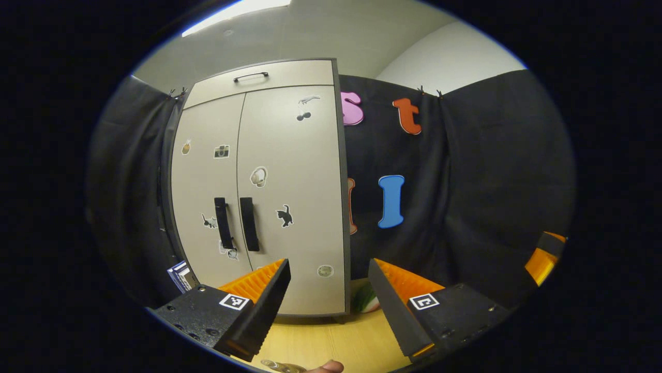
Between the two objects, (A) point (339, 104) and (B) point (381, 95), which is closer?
(A) point (339, 104)

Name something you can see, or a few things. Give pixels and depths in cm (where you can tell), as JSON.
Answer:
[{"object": "cabinet", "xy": [258, 191], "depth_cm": 36.4}, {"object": "small box", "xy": [181, 276]}, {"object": "tabletop", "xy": [331, 342]}]

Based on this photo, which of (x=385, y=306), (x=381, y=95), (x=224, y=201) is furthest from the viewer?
(x=381, y=95)

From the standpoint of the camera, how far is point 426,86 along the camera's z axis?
1064 mm

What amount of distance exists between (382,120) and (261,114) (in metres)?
0.66

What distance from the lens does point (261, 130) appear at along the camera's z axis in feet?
1.19

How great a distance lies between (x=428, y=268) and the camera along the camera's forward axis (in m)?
0.89

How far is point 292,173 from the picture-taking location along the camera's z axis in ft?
1.23

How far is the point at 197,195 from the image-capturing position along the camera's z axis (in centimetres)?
34.0

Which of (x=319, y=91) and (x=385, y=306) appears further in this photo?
(x=319, y=91)

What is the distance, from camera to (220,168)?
13.76 inches

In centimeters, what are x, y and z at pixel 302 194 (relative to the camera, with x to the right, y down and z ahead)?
(-6.4, 1.4, 37.7)

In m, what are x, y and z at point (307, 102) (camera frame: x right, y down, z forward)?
(-0.058, -0.254, 0.374)

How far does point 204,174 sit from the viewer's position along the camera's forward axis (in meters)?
0.34

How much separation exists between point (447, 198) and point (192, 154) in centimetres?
127.5

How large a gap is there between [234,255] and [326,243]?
25.5cm

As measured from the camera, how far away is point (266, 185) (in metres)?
0.37

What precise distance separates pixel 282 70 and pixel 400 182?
30.90 inches
